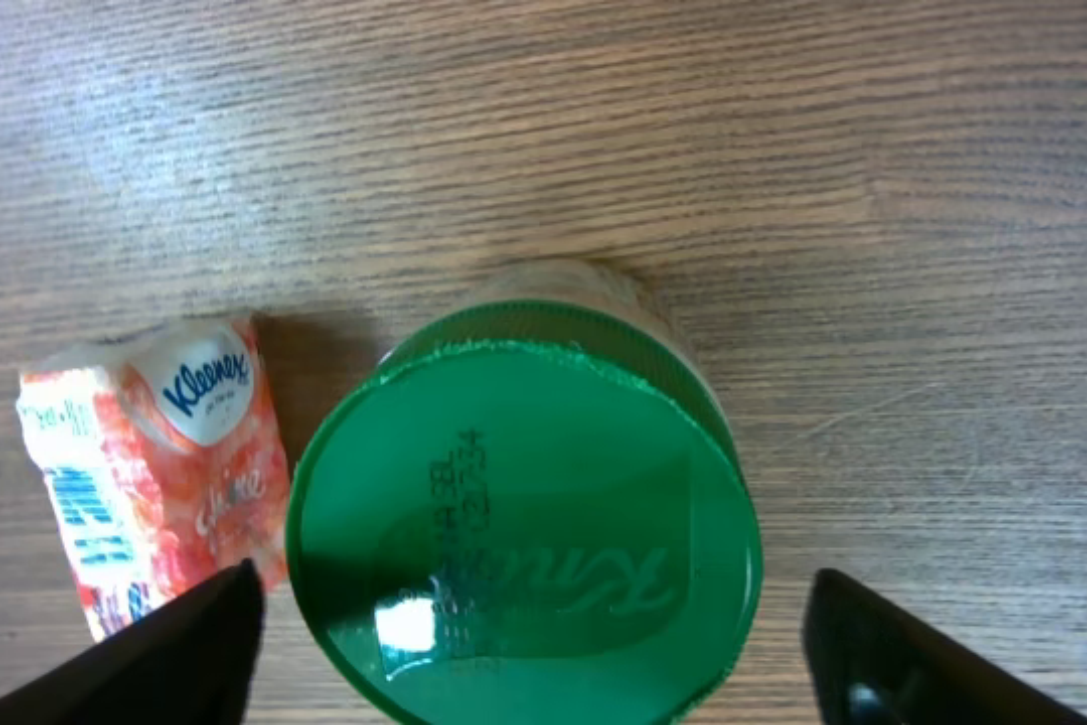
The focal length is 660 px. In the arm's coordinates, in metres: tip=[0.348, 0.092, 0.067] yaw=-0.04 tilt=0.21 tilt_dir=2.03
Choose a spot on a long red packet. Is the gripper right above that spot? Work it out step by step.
Long red packet: pixel (143, 405)
Where the gripper would land: (531, 600)
Offset right in the picture ≈ -0.081 m
Offset up in the picture ≈ 0.016 m
Picture right, in the arm's axes = (cos(yaw), sin(yaw)) = (cos(-0.04), sin(-0.04)) = (0.999, -0.040)
Picture up, in the arm's axes = (-sin(yaw), cos(yaw)) = (0.040, 0.999)
Move = offset right * picture right + offset up * picture up = -0.081 * (0.999, -0.040) + 0.016 * (0.040, 0.999) = (-0.080, 0.019) m
Goal = tip + move = (0.348, 0.092) + (-0.080, 0.019) = (0.268, 0.111) m
Distance to move = sqrt((-0.080)^2 + 0.019^2) = 0.082 m
Lined up (within 0.02 m)? 0.082 >= 0.02, so no
